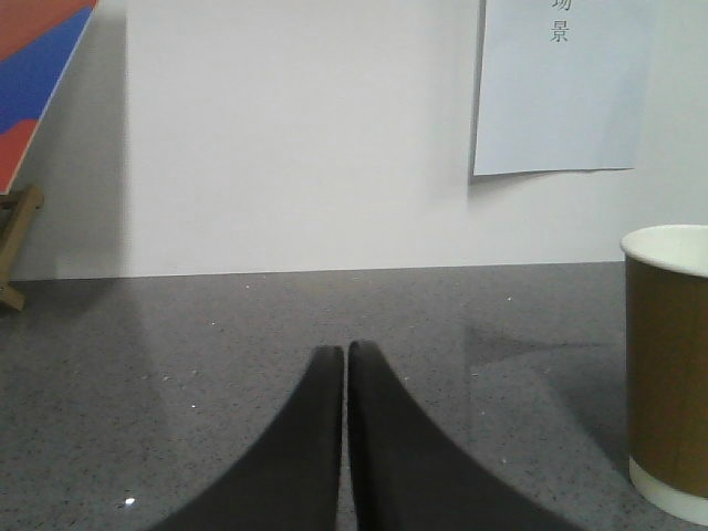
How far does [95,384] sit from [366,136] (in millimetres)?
400

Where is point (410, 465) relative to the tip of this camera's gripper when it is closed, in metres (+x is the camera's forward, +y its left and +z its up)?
(-0.048, -0.009, 0.000)

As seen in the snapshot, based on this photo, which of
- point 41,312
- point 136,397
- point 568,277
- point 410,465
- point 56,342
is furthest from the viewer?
point 568,277

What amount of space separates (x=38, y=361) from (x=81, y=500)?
0.207m

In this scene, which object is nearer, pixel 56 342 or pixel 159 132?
pixel 56 342

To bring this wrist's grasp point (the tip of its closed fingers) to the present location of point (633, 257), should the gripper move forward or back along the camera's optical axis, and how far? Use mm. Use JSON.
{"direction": "forward", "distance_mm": 149}

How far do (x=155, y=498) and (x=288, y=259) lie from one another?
414mm

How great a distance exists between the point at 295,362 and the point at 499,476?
0.619 feet

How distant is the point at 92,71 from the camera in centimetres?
62.3

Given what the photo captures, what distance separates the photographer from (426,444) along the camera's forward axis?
3.08 inches

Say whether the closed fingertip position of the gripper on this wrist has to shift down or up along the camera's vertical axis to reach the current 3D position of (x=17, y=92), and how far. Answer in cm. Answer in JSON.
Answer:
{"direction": "up", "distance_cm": 15.5}

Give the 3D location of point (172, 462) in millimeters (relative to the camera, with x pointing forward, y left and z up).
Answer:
(321, 98, -129)

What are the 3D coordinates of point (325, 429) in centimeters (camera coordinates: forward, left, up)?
(8.3, 0.2, -2.8)

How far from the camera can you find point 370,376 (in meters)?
0.099

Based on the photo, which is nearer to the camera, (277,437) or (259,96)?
(277,437)

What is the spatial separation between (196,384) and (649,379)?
0.297 meters

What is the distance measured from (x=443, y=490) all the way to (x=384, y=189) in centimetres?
61.7

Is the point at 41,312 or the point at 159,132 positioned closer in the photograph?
the point at 41,312

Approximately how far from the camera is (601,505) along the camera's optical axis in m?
0.279

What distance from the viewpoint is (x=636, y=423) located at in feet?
0.951

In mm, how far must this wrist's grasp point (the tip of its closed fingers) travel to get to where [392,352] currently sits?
341

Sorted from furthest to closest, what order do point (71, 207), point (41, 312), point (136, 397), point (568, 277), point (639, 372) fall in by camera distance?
point (71, 207) > point (568, 277) > point (41, 312) > point (136, 397) > point (639, 372)

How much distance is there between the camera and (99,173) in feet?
2.144

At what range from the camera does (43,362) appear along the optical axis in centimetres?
45.7

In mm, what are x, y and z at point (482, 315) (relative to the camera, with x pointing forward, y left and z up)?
(521, -135, -71)

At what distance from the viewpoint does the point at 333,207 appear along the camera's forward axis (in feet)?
2.238

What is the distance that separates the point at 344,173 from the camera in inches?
26.39
